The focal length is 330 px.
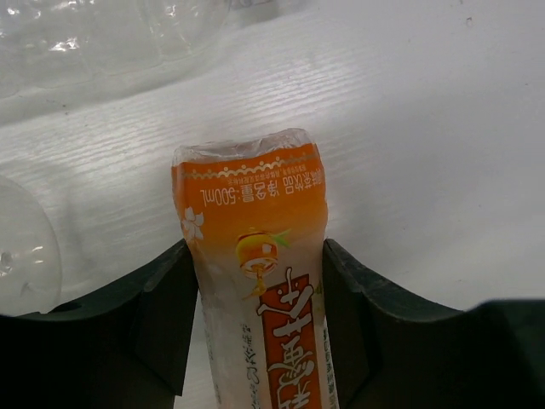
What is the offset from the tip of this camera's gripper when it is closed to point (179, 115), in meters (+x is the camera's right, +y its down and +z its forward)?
(-0.040, -0.061, 0.011)

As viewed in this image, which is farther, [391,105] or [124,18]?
[391,105]

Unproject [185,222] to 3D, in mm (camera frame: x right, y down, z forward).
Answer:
(-32, 5, 119)

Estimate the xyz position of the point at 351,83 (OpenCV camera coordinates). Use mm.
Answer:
(39, -65, 171)

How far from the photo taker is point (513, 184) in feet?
0.639

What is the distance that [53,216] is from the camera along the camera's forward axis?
15.8 centimetres

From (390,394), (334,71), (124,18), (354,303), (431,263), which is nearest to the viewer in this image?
(390,394)

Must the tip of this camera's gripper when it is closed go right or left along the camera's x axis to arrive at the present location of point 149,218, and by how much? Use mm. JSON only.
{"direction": "left", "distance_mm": 57}

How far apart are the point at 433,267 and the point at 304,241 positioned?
0.372ft

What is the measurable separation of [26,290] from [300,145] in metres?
0.149

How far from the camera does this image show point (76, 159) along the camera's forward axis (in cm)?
15.6

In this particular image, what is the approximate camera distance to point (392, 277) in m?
0.191

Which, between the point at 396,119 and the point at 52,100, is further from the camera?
the point at 396,119

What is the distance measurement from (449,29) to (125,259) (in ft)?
0.676

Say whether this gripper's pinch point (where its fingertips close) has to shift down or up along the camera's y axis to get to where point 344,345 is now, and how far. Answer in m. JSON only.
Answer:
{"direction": "down", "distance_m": 0.027}

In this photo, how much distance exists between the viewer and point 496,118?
18.7cm

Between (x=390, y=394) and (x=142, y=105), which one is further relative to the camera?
(x=142, y=105)

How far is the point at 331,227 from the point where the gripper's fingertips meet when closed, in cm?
4.9

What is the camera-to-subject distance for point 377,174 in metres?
0.180

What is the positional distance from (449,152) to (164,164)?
0.503ft

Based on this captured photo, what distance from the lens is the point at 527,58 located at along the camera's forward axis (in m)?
0.184

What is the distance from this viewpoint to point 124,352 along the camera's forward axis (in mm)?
76

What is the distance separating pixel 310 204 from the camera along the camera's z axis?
120 mm

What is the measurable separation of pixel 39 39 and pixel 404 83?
174 mm

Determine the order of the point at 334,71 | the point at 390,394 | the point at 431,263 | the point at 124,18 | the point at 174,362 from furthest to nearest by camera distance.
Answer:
1. the point at 431,263
2. the point at 334,71
3. the point at 124,18
4. the point at 174,362
5. the point at 390,394

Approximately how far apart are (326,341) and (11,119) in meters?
0.169

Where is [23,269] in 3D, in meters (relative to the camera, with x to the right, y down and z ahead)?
(-0.121, 0.029, 0.158)
